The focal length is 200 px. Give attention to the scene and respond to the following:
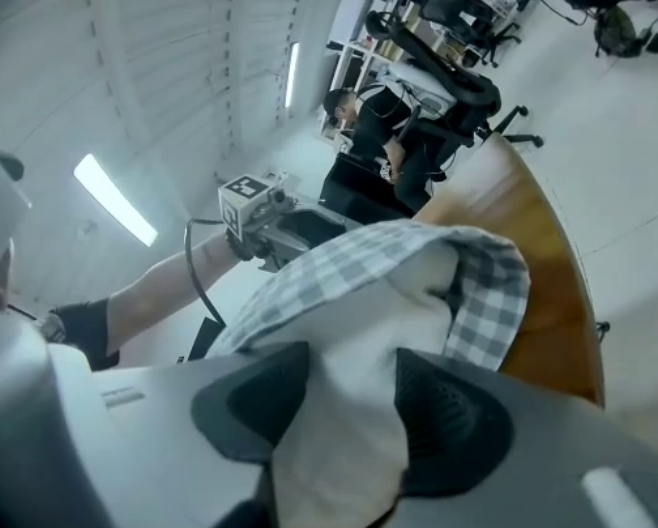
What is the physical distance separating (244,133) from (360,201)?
8.868ft

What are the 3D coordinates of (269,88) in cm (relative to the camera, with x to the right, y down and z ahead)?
(-108.9, -291.3, 263.1)

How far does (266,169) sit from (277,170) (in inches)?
6.77

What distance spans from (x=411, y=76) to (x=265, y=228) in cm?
104.1

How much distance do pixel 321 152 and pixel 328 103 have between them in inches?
96.91

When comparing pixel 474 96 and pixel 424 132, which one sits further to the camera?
pixel 424 132

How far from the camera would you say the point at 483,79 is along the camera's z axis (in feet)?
1.87

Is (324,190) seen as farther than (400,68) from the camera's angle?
Yes

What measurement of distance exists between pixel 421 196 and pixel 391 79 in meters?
0.71

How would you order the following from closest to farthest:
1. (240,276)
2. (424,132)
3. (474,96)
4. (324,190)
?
(474,96) < (424,132) < (324,190) < (240,276)

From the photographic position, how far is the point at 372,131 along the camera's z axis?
93.7cm

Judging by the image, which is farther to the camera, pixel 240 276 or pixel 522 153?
pixel 240 276

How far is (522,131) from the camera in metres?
0.73

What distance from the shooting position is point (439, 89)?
0.66 meters

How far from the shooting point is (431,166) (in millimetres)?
970

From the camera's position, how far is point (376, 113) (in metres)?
0.87

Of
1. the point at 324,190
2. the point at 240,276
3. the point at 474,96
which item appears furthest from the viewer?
the point at 240,276

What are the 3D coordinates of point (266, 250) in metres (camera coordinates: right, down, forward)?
(-0.095, -0.020, 0.304)

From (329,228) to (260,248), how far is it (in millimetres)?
111

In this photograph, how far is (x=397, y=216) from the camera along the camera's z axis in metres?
1.58

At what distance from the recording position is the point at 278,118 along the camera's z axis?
3306 mm

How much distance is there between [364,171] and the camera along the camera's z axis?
66.06 inches

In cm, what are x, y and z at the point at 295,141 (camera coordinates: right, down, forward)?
(-66.2, -224.3, 333.4)
